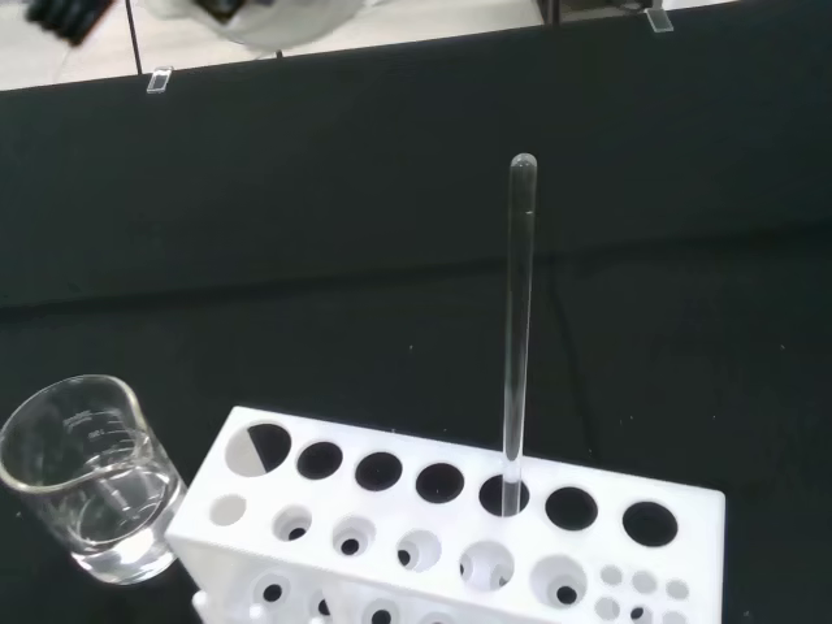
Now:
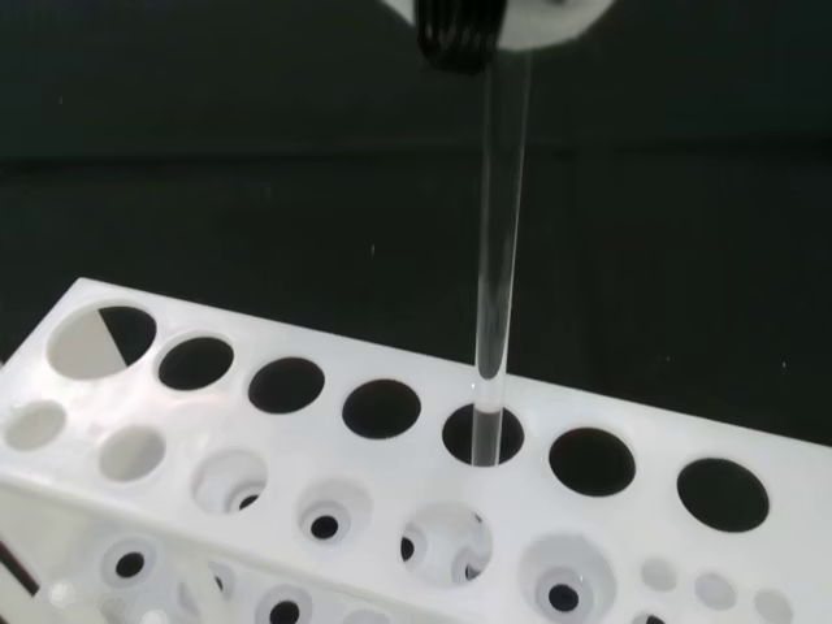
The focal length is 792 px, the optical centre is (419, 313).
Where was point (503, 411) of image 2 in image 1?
[520, 481]
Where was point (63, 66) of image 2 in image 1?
[156, 208]
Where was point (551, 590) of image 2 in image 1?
[558, 590]
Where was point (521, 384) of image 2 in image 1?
[530, 462]
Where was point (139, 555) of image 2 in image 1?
[278, 586]
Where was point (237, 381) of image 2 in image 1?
[347, 471]
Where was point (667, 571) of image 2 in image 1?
[616, 573]
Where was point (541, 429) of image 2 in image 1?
[540, 490]
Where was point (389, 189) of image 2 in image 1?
[421, 296]
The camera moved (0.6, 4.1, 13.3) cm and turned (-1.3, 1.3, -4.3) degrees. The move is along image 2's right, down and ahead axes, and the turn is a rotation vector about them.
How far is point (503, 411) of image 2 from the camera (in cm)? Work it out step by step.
In image 1: (520, 481)
Lens distortion: small
With the camera's turn undone = (520, 481) rotated by (1.3, -1.3, 4.3) degrees = (489, 468)
Parallax in y = 468 − 411 = 57 px
Pixels from centre = 468 − 313 = 155 px
Depth = (focal length × move down − pixels from centre × move ahead) / parallax = (792 × 4.1 − 155 × 13.3) / 57 = (3247.2 − 2061.5) / 57 = 1185.7 / 57 = 20.8 cm
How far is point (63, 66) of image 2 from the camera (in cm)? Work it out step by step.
In image 1: (156, 208)
Lens distortion: small
With the camera's turn undone = (156, 208) rotated by (1.3, -1.3, 4.3) degrees = (144, 168)
Parallax in y = 168 − 66 = 102 px
Pixels from centre = 168 − 313 = -145 px
Depth = (focal length × move down − pixels from centre × move ahead) / parallax = (792 × 4.1 − (-145) × 13.3) / 102 = (3247.2 − (-1928.5)) / 102 = 5175.7 / 102 = 50.7 cm
